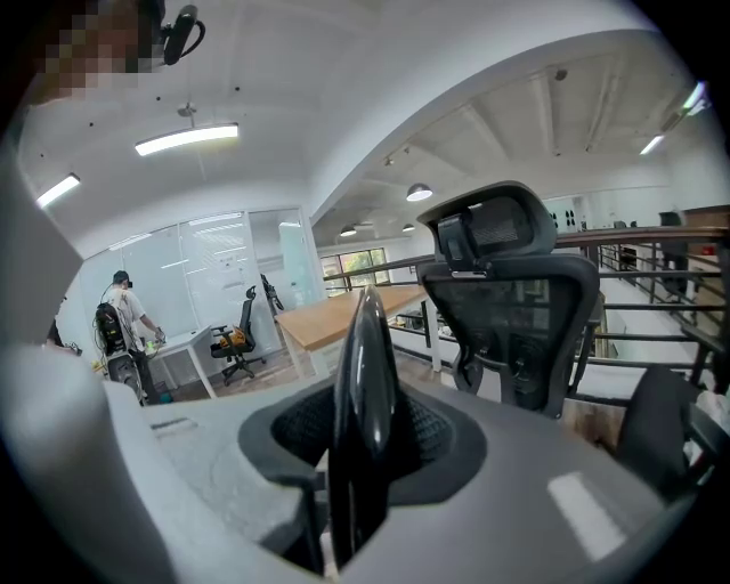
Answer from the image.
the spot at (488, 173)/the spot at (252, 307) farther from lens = The spot at (488, 173)
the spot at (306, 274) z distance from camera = 320 centimetres
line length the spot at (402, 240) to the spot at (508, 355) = 681 centimetres
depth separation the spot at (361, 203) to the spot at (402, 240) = 142 centimetres
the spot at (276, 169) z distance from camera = 258 centimetres
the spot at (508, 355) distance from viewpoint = 47 centimetres
